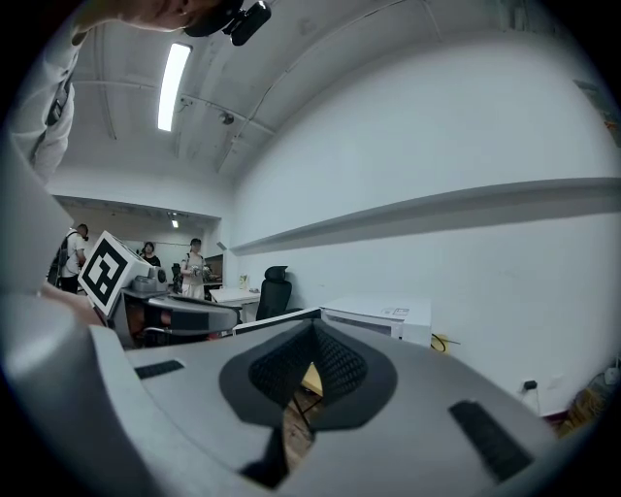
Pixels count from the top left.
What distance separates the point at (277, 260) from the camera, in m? 1.806
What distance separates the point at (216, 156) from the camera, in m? 2.706
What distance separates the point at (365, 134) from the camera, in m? 0.904
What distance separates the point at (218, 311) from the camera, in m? 0.138
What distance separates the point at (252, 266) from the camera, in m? 2.294
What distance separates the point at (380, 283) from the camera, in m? 0.910
